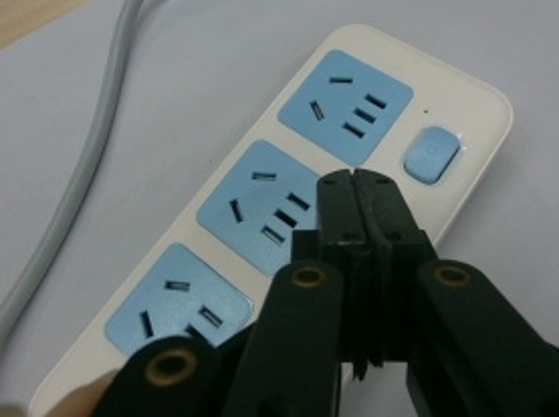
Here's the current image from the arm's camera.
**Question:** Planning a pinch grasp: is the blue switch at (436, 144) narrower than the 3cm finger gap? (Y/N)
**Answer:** Y

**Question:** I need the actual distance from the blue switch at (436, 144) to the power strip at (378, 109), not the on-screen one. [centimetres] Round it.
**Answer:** 2cm

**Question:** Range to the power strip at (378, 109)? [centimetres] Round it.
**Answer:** 14cm

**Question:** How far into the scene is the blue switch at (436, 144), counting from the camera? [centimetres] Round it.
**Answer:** 14cm

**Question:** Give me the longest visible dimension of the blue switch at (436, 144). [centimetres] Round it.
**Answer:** 2cm

